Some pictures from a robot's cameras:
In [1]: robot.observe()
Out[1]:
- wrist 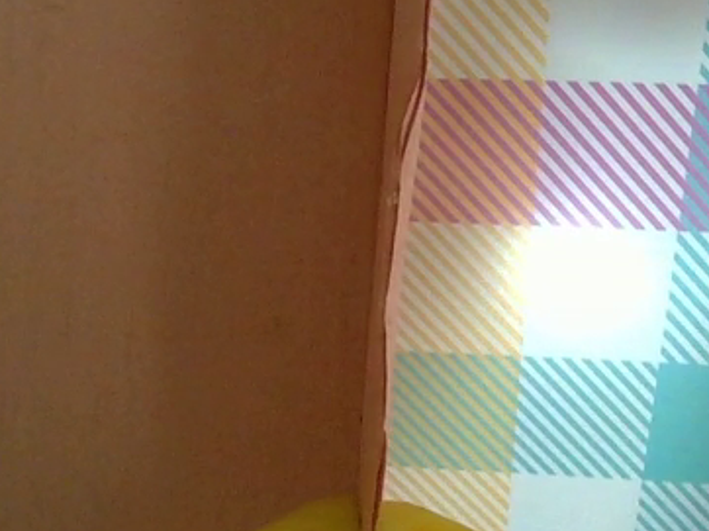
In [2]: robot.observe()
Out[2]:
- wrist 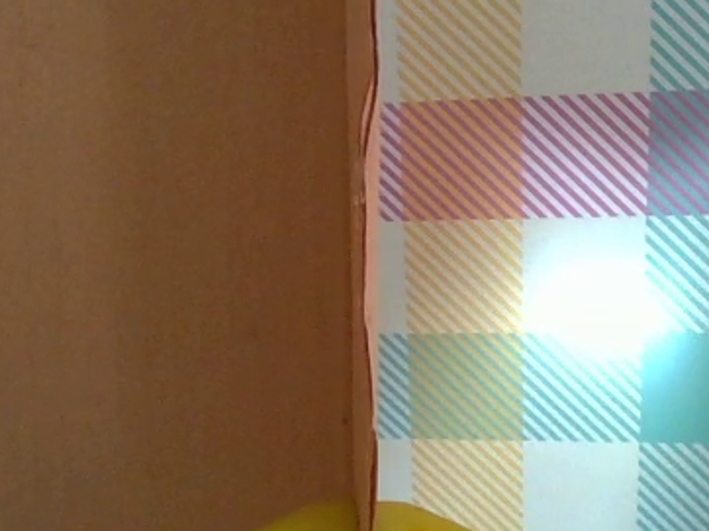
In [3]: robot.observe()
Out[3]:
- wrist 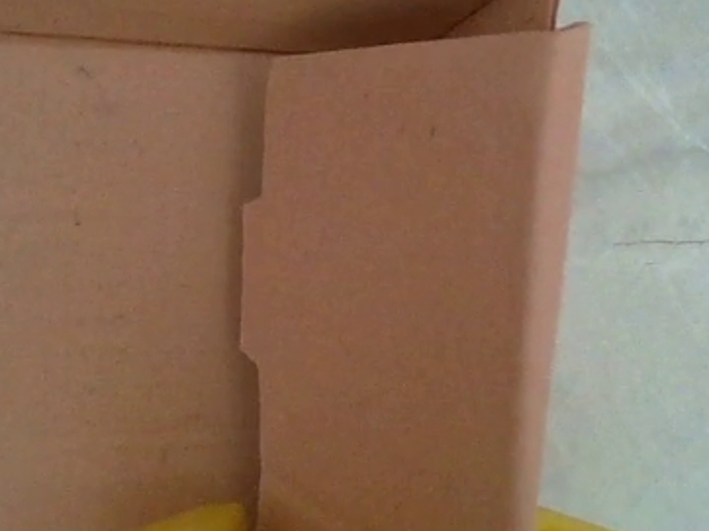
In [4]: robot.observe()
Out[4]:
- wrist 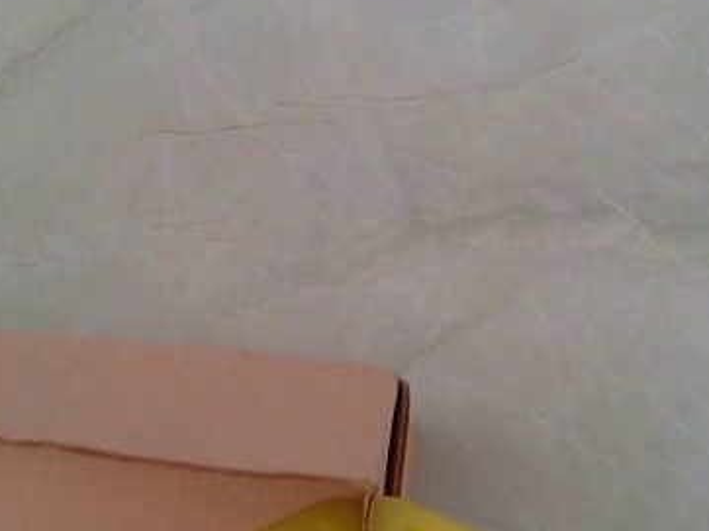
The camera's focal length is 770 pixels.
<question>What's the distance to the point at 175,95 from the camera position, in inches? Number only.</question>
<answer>10.1</answer>
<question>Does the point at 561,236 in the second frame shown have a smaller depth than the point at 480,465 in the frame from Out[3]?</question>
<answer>no</answer>
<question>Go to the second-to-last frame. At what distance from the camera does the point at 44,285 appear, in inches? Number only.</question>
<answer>3.6</answer>
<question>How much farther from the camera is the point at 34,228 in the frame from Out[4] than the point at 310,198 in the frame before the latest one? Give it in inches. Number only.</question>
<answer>7.2</answer>
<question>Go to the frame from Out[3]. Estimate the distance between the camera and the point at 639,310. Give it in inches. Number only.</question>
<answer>4.6</answer>
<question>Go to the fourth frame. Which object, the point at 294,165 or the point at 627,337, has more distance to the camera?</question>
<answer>point at 294,165</answer>
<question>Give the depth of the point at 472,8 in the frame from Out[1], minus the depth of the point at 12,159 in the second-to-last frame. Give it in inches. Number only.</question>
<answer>13.7</answer>
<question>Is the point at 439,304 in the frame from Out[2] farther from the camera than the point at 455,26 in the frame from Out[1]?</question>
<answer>yes</answer>
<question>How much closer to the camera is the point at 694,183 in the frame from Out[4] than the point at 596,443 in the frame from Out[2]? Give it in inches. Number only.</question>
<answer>15.5</answer>
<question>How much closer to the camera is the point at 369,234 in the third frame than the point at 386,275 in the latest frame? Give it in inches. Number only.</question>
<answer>5.8</answer>
